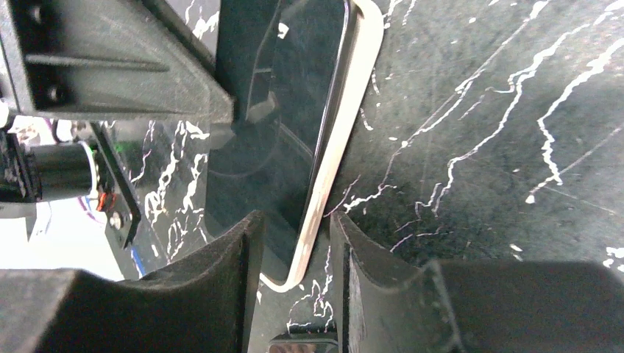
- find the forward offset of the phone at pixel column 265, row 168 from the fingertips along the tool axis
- 2.8 centimeters
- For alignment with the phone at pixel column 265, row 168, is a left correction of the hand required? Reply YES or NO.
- YES
